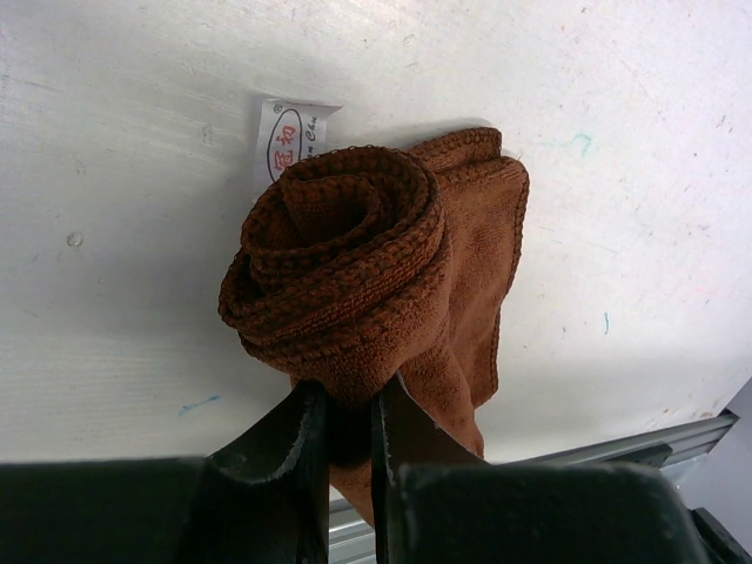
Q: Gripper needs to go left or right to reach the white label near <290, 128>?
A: Left.
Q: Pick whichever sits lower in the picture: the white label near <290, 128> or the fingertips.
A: The fingertips.
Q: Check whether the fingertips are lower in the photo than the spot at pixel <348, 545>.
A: No.
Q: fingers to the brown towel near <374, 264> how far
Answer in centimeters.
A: About 5.5 centimeters.
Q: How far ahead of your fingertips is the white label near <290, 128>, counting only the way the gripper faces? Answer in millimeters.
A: About 47 millimeters.
